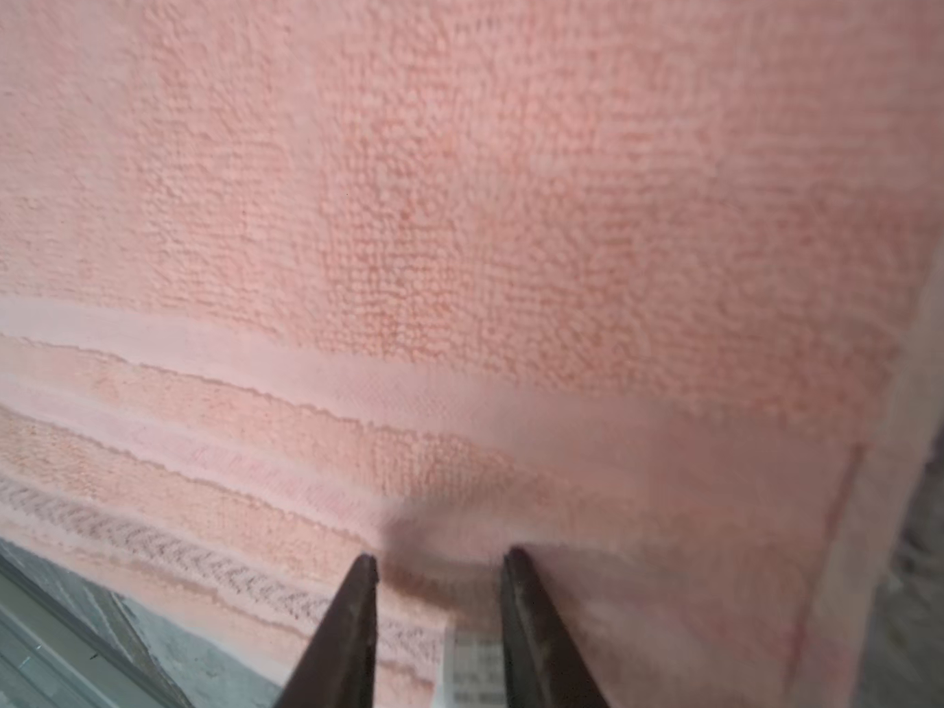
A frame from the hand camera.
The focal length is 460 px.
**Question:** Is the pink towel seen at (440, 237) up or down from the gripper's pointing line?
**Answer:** Up.

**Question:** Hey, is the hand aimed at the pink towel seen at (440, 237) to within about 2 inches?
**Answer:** Nope.

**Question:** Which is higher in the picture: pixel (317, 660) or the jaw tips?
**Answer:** The jaw tips.

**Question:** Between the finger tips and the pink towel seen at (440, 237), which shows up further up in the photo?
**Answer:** The pink towel seen at (440, 237).

